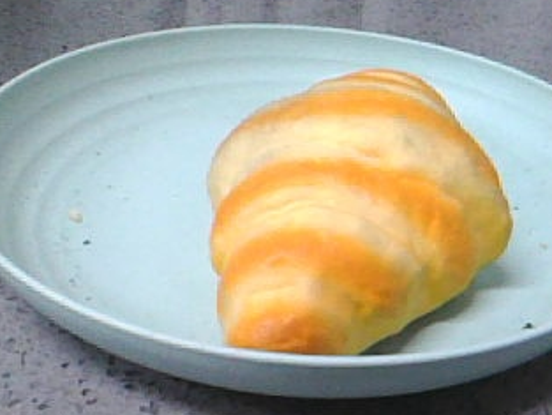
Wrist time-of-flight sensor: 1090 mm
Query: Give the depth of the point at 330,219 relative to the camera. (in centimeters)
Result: 20
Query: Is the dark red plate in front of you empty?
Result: No, and the plate is pale blue-green.
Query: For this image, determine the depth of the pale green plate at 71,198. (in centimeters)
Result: 27
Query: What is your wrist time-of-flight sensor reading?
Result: 1090 mm
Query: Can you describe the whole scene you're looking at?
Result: A croissant-like piece of bread with golden-brown and cream bands sits on a pale blue-green plate. The plate rests on a grey speckled surface, and there are a few tiny specks on the plate.
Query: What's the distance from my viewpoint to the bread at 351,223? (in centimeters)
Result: 20
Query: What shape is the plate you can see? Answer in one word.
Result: Round
